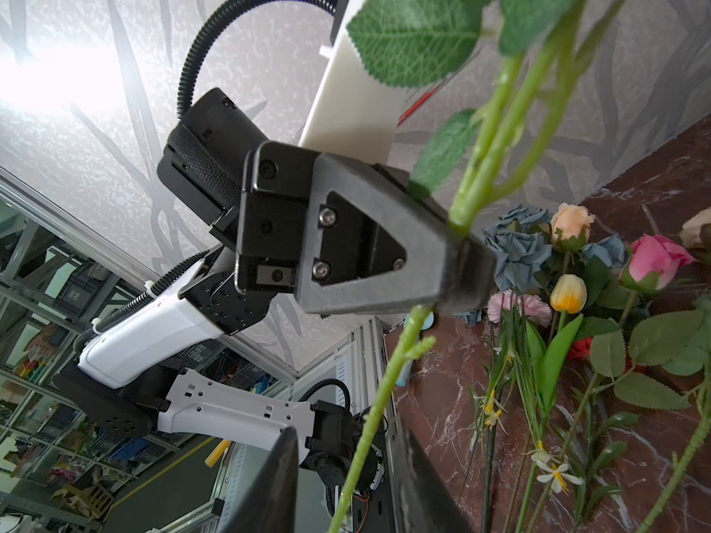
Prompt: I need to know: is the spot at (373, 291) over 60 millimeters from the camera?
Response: yep

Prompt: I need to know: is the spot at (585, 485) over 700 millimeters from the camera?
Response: nope

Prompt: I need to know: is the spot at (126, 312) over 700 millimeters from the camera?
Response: nope

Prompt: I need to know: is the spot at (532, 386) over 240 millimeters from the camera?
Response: yep

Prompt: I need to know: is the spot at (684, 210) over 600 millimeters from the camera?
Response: nope

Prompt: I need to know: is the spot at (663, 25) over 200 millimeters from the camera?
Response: yep

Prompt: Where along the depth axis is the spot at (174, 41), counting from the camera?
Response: 447 millimeters

